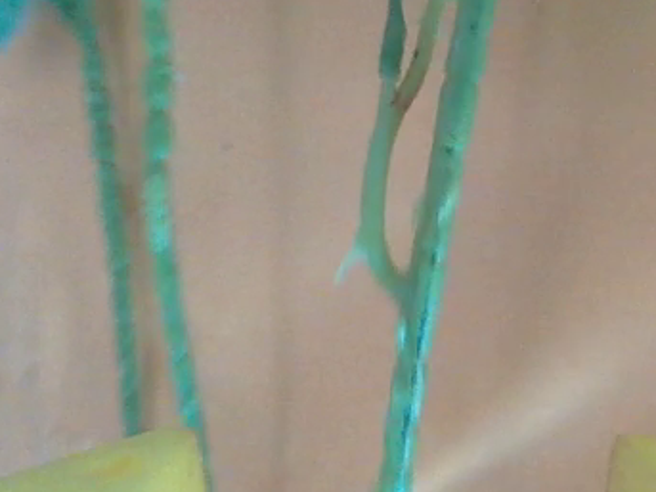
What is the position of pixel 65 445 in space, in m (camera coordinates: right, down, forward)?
(-0.073, 0.055, 0.224)

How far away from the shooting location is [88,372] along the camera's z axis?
0.212 meters

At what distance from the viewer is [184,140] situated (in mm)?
176

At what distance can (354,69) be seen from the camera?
0.146m

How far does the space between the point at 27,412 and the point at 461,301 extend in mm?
147

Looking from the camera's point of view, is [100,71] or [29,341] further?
[29,341]

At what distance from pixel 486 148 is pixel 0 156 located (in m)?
0.144

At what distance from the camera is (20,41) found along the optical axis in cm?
20.2

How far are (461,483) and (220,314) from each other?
0.066 m

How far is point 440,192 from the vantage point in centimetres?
14.0

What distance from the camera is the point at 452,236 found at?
141mm

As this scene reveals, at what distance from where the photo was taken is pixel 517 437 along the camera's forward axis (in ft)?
0.468

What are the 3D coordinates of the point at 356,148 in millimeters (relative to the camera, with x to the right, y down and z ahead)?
(6, -19, 149)

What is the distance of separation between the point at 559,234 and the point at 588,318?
1.6 centimetres

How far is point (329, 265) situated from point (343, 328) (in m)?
0.014

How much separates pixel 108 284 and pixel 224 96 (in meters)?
0.064

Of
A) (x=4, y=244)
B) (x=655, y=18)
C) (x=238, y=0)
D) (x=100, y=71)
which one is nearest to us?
(x=655, y=18)

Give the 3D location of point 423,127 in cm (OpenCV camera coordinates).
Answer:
(1.8, -2.2, 14.0)

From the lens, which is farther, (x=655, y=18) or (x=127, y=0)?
(x=127, y=0)

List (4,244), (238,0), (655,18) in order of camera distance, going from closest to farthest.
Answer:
(655,18) < (238,0) < (4,244)

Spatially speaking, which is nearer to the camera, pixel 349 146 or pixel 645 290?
pixel 645 290

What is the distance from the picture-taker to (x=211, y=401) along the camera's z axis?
187 millimetres

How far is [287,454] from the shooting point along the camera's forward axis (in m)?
0.176
